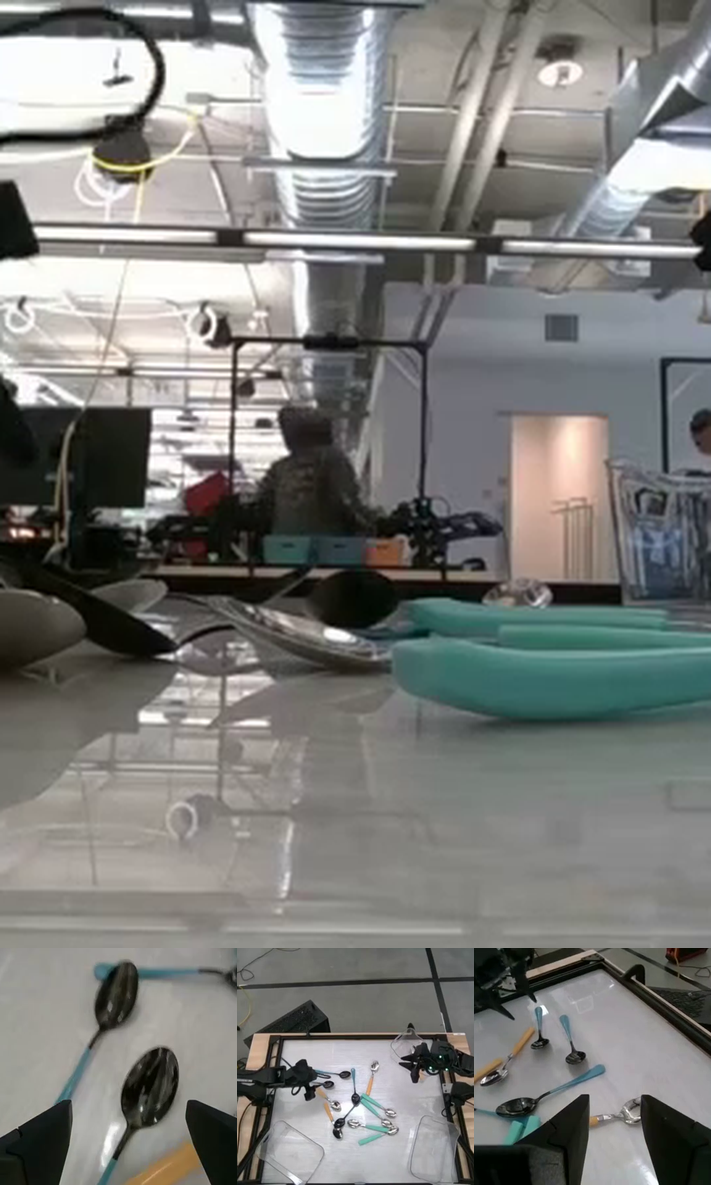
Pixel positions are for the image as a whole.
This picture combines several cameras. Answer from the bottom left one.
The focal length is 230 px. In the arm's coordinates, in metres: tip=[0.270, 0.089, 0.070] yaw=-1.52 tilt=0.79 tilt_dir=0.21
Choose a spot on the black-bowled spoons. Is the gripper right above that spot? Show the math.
Black-bowled spoons: pixel (149, 1085)
Where the gripper would land: (137, 1134)
Error right in the picture ≈ 0.011 m
Error up in the picture ≈ 0.034 m
Picture right, in the arm's axes = (cos(yaw), sin(yaw)) = (cos(-1.52), sin(-1.52)) = (0.051, -0.999)
Picture up, in the arm's axes = (-sin(yaw), cos(yaw)) = (0.999, 0.051)
Move = error right * picture right + error up * picture up = 0.011 * (0.051, -0.999) + 0.034 * (0.999, 0.051) = (0.035, -0.009) m
Goal = tip + move = (0.270, 0.089) + (0.035, -0.009) = (0.305, 0.080) m
Distance to move = sqrt(0.035^2 + (-0.009)^2) = 0.036 m
Lined up (within 0.02 m)? 0.036 >= 0.02, so no
